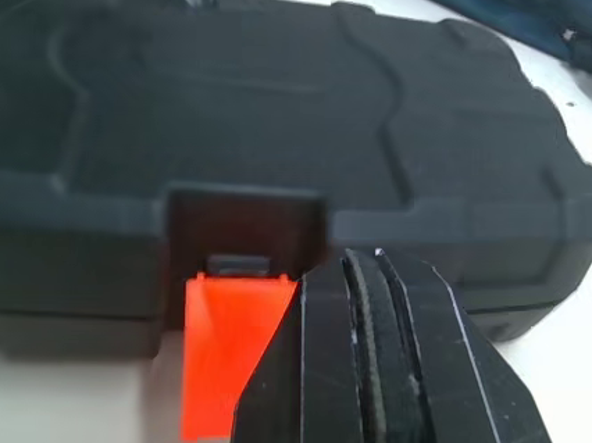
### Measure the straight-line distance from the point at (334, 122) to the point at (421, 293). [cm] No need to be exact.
About 9 cm.

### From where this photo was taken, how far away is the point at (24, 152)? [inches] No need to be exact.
About 5 in.

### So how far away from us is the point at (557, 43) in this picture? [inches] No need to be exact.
About 14 in.

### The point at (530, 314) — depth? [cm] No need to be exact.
About 16 cm.

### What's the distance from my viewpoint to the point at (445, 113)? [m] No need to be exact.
About 0.17 m.

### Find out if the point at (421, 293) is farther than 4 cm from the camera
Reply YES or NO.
YES.

